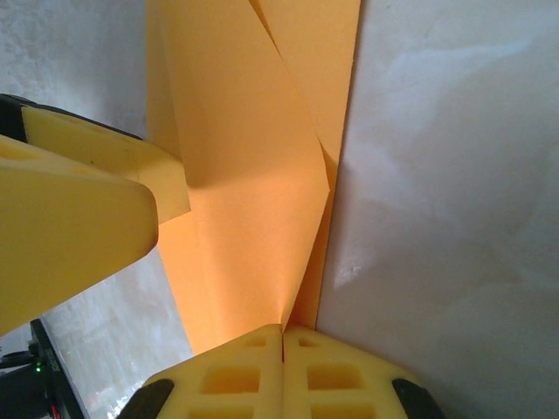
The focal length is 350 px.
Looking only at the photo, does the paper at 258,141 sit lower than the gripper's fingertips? no
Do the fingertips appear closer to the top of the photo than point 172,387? yes
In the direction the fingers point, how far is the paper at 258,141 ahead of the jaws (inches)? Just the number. 0.7
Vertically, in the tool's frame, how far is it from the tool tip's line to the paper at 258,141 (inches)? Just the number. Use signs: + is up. +2.0
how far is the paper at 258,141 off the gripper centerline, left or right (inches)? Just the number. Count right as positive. -0.2
